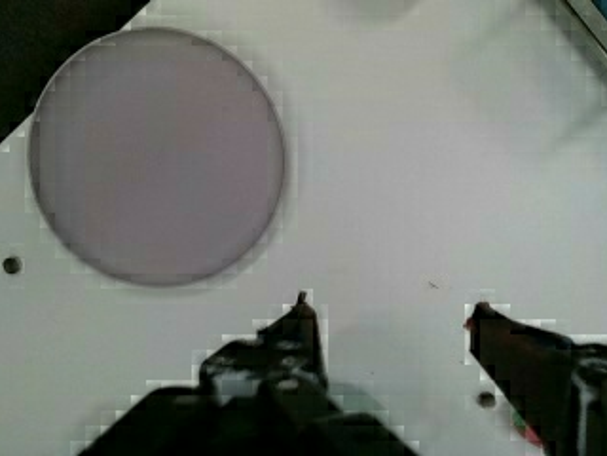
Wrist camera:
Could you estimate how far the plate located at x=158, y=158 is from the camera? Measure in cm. 53.6 centimeters
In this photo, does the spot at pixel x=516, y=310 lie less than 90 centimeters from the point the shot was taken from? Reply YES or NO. YES
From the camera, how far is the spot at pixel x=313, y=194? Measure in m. 0.572 meters
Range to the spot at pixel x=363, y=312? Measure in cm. 57.3 centimeters
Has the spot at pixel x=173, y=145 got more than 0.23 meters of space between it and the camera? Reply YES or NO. YES
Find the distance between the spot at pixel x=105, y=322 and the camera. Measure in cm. 55.0 centimeters
